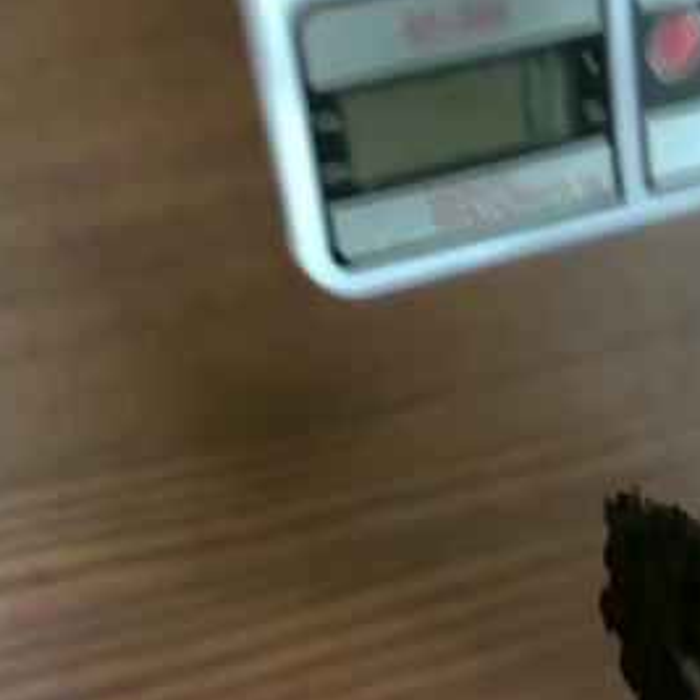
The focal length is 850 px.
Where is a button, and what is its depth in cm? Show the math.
Location: (677, 51)
Edges: (677, 11), (677, 82)
Apparent span = 82 - 11 = 71 px
True span ≈ 1.5 cm
Distance = focal length × true span / apparent span = 850 × 1.5 / 71 = 18.0 cm
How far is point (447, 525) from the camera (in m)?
0.206
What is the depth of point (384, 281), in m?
0.180
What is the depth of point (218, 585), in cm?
19.9
